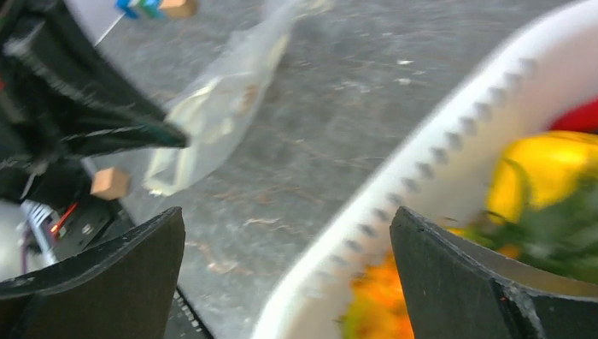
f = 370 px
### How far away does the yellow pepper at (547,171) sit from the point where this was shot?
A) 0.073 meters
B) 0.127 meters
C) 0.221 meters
C) 0.221 meters

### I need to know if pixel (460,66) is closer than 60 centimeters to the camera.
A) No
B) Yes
B) Yes

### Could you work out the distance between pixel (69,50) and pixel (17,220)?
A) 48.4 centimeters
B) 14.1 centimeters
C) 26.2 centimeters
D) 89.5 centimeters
A) 48.4 centimeters

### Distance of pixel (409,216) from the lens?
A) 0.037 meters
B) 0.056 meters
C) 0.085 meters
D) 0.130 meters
D) 0.130 meters

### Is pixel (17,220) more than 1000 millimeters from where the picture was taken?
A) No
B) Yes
A) No

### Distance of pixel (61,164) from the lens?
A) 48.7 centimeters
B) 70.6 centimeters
A) 48.7 centimeters

